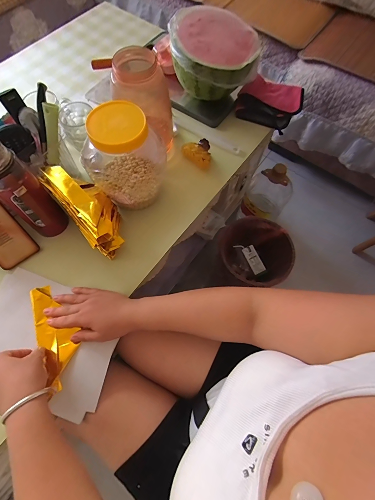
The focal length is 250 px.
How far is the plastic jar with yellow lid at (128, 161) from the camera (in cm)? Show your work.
Edge pixels: (123, 100), (124, 207)
Actual size ≈ 20.2 cm
Size in the image = √((124 - 123)² + (207 - 100)²) = 107 px
Distance = focal length × actual size / size in the image = 250 × 20.2 / 107 = 47.2 cm
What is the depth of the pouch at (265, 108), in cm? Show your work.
Edge pixels: (239, 90), (298, 113)
Actual size ≈ 16.6 cm
Size in the image = √((298 - 239)² + (113 - 90)²) = 63 px
Distance = focal length × actual size / size in the image = 250 × 16.6 / 63 = 65.9 cm
